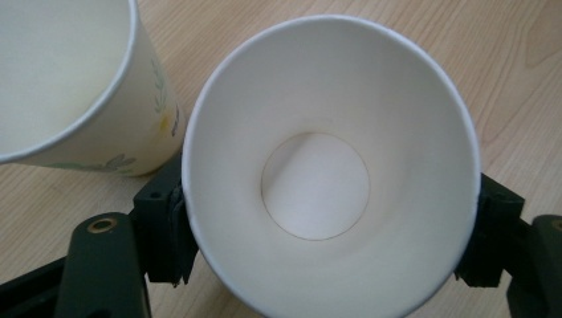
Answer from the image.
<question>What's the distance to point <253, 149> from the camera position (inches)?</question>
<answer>About 4.3 in.</answer>
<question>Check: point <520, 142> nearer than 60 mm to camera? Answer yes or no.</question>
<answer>no</answer>
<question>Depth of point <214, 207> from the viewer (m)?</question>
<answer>The depth is 0.080 m.</answer>
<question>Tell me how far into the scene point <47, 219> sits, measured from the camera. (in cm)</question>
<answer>It's 14.1 cm away.</answer>
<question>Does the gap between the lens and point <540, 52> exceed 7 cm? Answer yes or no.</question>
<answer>yes</answer>
